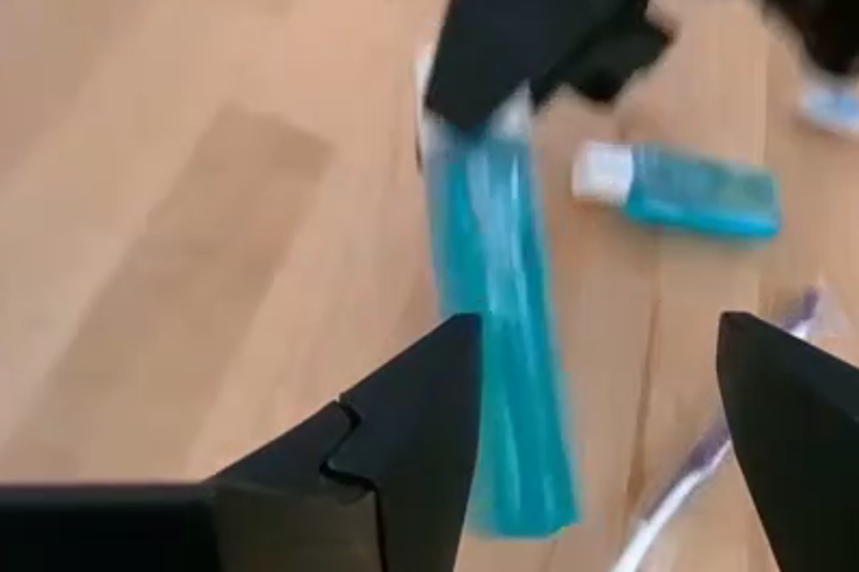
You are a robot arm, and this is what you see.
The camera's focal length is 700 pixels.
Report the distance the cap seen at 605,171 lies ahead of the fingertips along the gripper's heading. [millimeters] Around 176 mm to go.
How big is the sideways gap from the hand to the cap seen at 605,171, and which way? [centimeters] For the cap seen at 605,171: 1.9 cm to the right.
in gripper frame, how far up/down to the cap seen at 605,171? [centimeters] The up/down offset of the cap seen at 605,171 from the tool axis, in the gripper's frame, is 2.5 cm down.
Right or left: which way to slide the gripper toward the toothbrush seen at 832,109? My answer: right.
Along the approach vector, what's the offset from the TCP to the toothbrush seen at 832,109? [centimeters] Estimated 26.7 cm.
